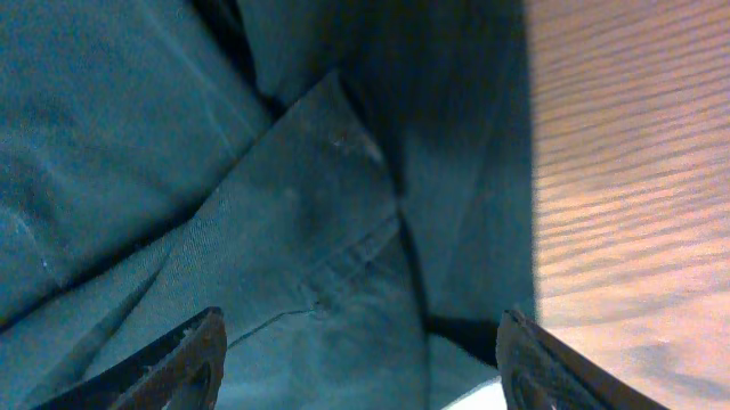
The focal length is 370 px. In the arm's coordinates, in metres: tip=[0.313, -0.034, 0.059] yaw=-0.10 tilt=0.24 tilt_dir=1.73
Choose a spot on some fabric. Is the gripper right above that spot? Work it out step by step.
Fabric: pixel (327, 218)
Going straight down, the gripper lands at: (372, 249)
Offset right in the picture: about -0.020 m
Offset up in the picture: about 0.014 m
Picture right, in the arm's axes = (cos(yaw), sin(yaw)) = (cos(-0.10), sin(-0.10)) = (0.995, -0.100)
Picture up, in the arm's axes = (-sin(yaw), cos(yaw)) = (0.100, 0.995)
Move = offset right * picture right + offset up * picture up = -0.020 * (0.995, -0.100) + 0.014 * (0.100, 0.995) = (-0.019, 0.016) m
Target = tip + move = (0.313, -0.034) + (-0.019, 0.016) = (0.294, -0.018) m
Length of the move = sqrt((-0.019)^2 + 0.016^2) = 0.025 m
Lined up (within 0.02 m)? 0.025 >= 0.02, so no
